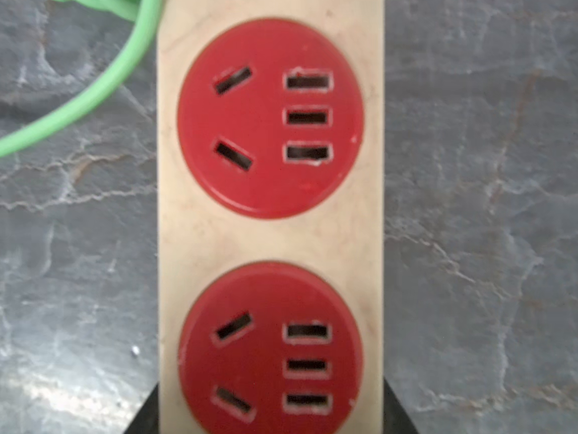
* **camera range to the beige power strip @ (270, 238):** 2.6 in
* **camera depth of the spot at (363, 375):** 2.7 in
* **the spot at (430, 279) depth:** 4.2 in
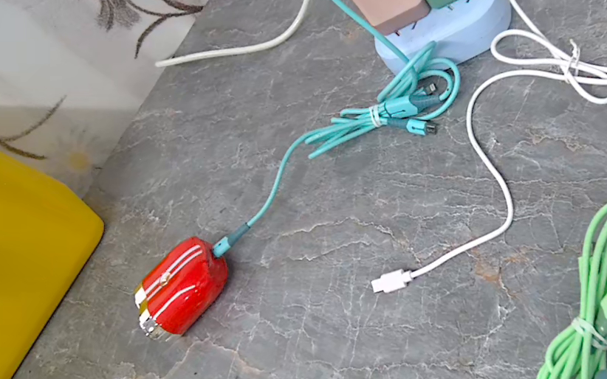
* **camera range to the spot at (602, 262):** 8.2 in
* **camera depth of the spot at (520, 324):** 9.3 in
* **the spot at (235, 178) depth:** 18.3 in
